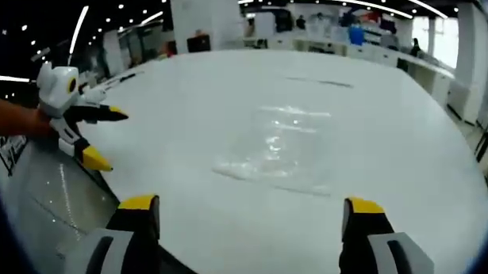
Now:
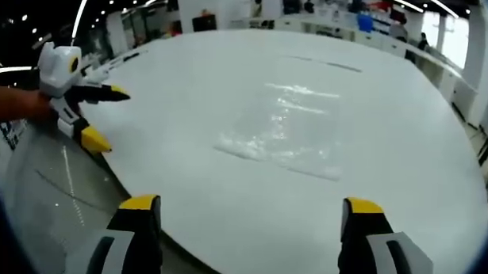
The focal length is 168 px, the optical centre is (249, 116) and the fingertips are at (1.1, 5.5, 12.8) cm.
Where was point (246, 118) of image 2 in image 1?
[241, 140]
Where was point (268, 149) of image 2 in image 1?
[263, 170]
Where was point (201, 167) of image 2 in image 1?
[199, 188]
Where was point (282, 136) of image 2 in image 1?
[276, 156]
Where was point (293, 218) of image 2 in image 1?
[289, 233]
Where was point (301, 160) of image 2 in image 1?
[295, 178]
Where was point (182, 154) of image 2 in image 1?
[179, 175]
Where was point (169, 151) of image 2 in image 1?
[167, 172]
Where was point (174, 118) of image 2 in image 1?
[171, 140]
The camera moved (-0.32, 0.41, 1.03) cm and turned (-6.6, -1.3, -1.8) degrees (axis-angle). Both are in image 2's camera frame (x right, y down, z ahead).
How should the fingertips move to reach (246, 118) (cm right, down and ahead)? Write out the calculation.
Match in image 1: (241, 140)
Lens distortion: small
With the camera's turn undone = (241, 140) rotated by (6.6, 1.3, 1.8) degrees = (244, 120)
Disparity in x = 244 − 246 = -2 px, too small to triangulate
Depth ≈ 28.1 cm
Right of the camera = (x − centre x) × depth / focal length = (246 − 249) × 28.1 / 168 = -0.5 cm
Down from the camera = (y − centre y) × depth / focal length = (118 − 116) × 28.1 / 168 = 0.3 cm
From the fingertips = (right, down, depth) − fingertips = (-0.5, 0.3, 28.1) − (1.1, 5.5, 12.8) = (-1.6, -5.2, 15.3) cm
Would closing now pinch that exact spot? no
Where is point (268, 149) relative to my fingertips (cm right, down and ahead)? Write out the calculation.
Match in image 1: (263, 170)
Lens distortion: small
With the camera's turn undone = (263, 170) rotated by (6.6, 1.3, 1.8) degrees = (265, 150)
Disparity in x = 265 − 268 = -3 px, too small to triangulate
Depth ≈ 22.2 cm
Right of the camera ≈ 2.7 cm
Down from the camera ≈ 4.5 cm
From the fingertips = (right, down, depth) − fingertips = (2.7, 4.5, 22.2) − (1.1, 5.5, 12.8) = (1.6, -1.0, 9.4) cm
Would closing now pinch that exact spot? no
